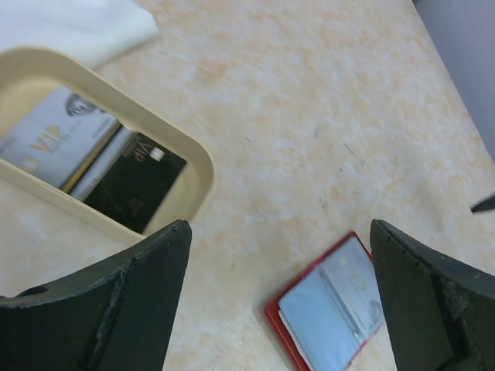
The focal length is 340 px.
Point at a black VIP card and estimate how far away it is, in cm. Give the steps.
Pixel: (127, 196)
Endpoints: (111, 167), (162, 199)
Span in pixels = √((162 − 111)² + (199 − 167)²) = 60 px
Physical span ≈ 5.0 cm
Distance from the camera = focal length × physical span ÷ span in pixels = 340 × 5.0 ÷ 60 = 28.3 cm
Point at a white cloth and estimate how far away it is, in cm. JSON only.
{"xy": [90, 28], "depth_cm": 30.8}
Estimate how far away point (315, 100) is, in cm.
46.0
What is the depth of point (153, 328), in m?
0.106
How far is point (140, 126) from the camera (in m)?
0.313
